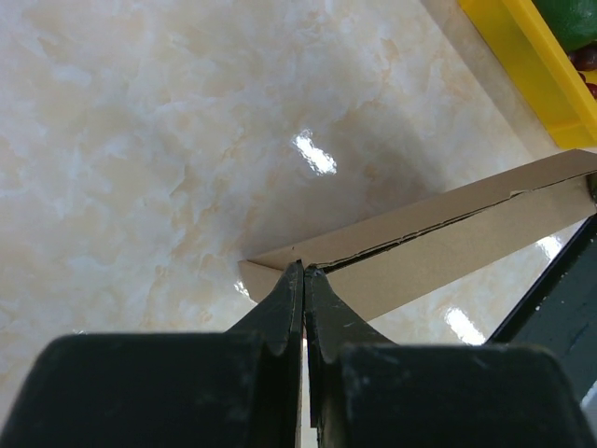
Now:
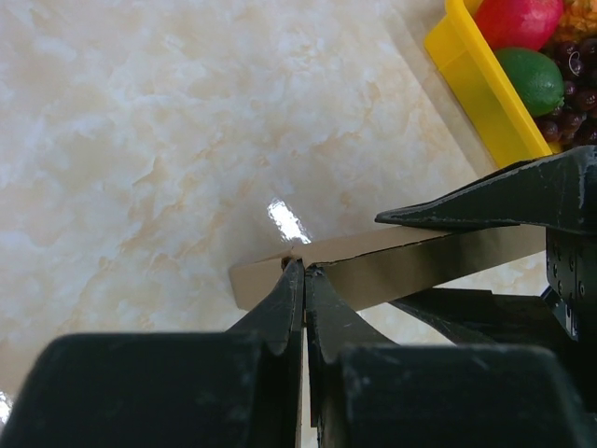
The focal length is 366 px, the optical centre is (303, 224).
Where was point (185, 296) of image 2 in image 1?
[234, 287]
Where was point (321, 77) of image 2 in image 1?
[333, 45]
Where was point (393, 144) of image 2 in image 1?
[415, 104]
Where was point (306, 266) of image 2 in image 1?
on the gripper
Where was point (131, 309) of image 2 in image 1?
[191, 305]
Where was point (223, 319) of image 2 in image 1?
hidden
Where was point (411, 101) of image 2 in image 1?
[432, 51]
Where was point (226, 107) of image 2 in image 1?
[242, 100]
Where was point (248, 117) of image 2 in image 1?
[265, 105]
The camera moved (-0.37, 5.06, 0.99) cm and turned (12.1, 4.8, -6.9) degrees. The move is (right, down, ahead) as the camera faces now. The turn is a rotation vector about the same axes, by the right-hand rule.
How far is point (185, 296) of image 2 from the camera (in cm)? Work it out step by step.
In image 1: (234, 287)
Lens distortion: small
Without the rotation = (234, 287) rotated by (-12.1, -4.8, 6.9) degrees = (184, 361)
Parallax in y = 361 − 296 = 65 px
Pixels from centre = 361 − 224 = 137 px
Depth = (focal length × move down − pixels from centre × move ahead) / parallax = (366 × 5.06 − 137 × 0.99) / 65 = (1851.96 − 135.63) / 65 = 1716.33 / 65 = 26.4 cm
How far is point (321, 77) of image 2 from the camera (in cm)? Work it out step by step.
In image 1: (333, 45)
Lens distortion: small
Without the rotation = (333, 45) rotated by (-12.1, -4.8, 6.9) degrees = (316, 136)
Parallax in y = 136 − 77 = 59 px
Pixels from centre = 136 − 224 = -88 px
Depth = (focal length × move down − pixels from centre × move ahead) / parallax = (366 × 5.06 − (-88) × 0.99) / 59 = (1851.96 − (-87.12)) / 59 = 1939.08 / 59 = 32.9 cm
